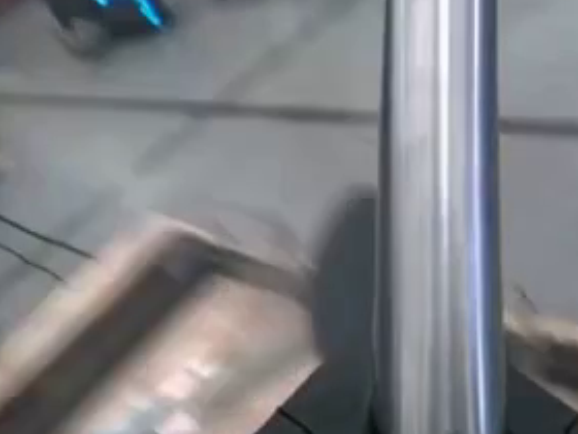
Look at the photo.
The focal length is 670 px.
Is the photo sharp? No, much of it is smeared by motion blur.
Find the distance between the point at (440, 180) and pixel (87, 87). 467.1 centimeters
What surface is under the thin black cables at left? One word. Floor
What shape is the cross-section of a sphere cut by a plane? A circle
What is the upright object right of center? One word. Pole
How far is the point at (440, 180) from where the picture was taken? 7.5 centimeters
